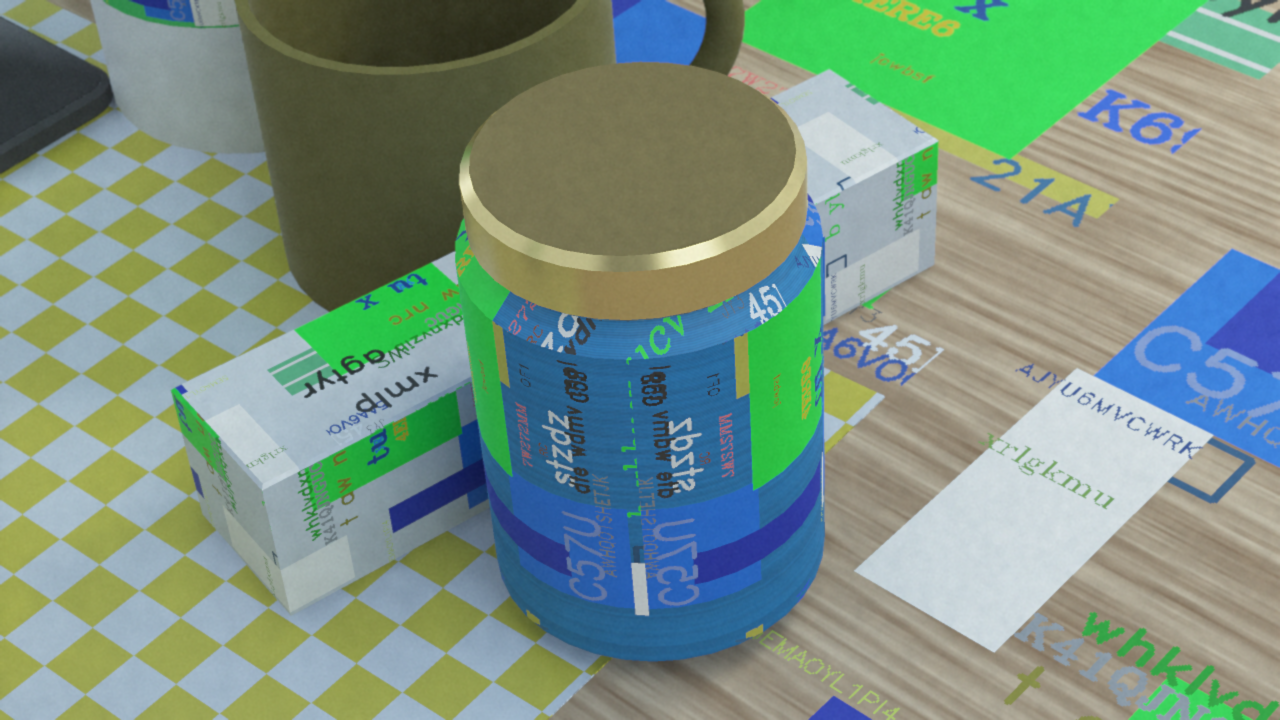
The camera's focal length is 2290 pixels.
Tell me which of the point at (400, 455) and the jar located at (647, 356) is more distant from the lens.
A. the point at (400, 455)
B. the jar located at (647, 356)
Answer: A
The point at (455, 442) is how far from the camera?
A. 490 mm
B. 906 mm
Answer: A
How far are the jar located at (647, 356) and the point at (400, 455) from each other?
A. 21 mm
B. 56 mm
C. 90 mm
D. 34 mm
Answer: C
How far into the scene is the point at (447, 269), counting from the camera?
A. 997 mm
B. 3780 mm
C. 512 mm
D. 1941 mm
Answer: C
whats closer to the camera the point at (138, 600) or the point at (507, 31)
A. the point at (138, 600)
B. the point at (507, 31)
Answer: A
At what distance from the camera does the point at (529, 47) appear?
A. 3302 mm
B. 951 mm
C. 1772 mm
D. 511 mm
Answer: D
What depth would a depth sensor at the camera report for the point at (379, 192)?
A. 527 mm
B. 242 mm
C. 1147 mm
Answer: A
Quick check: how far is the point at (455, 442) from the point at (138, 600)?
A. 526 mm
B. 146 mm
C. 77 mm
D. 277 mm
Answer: C
